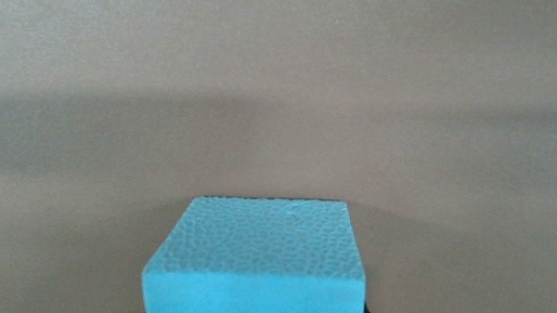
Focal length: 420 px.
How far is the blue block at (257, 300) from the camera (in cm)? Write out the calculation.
Actual size ≈ 5.8 cm
Opposite edges: (144, 300), (364, 300)
Size in pixels = 364 - 144 = 220 px
Depth = focal length × actual size / size in pixels = 420 × 5.8 / 220 = 11.1 cm
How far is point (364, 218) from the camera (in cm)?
16.4
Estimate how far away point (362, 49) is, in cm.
14.9
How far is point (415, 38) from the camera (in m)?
0.15
